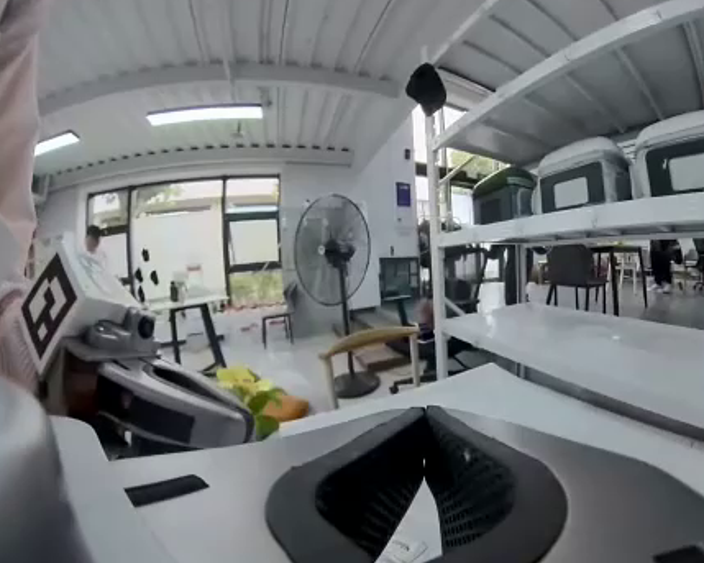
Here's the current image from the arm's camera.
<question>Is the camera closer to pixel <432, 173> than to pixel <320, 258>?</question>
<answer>yes</answer>
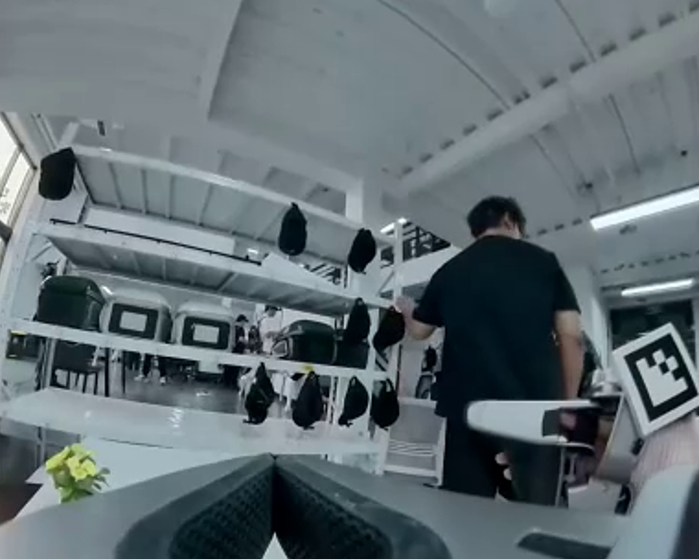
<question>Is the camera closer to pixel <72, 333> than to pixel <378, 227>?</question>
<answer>yes</answer>
